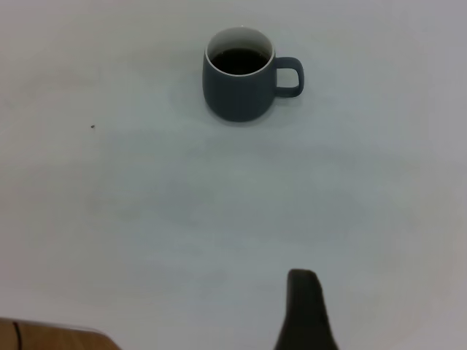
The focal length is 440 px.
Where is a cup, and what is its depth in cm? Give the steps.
Pixel: (241, 63)
Edge pixels: (225, 30), (267, 109)
Size in the image = sqrt((267 - 225)^2 + (109 - 30)^2) = 89 px
Physical size: about 10.8 cm
Distance = focal length * physical size / size in the image = 440 * 10.8 / 89 = 53.4 cm
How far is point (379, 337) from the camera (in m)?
0.441
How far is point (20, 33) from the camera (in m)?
0.630
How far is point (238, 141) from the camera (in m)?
0.551
